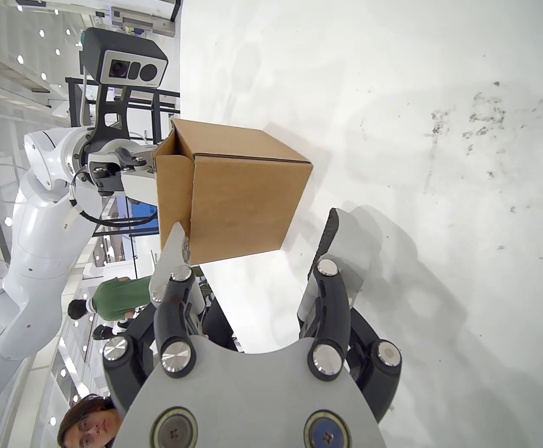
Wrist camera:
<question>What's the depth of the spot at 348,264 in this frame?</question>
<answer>Around 3.3 in.</answer>
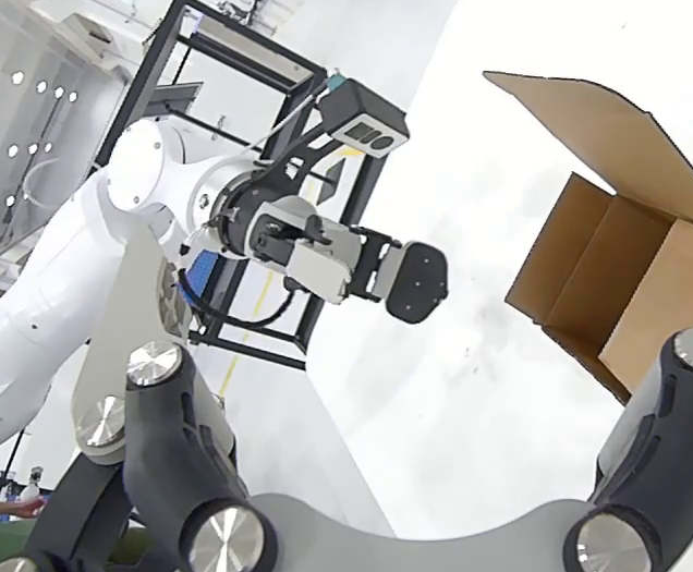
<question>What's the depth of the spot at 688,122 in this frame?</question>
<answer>Around 11.8 in.</answer>
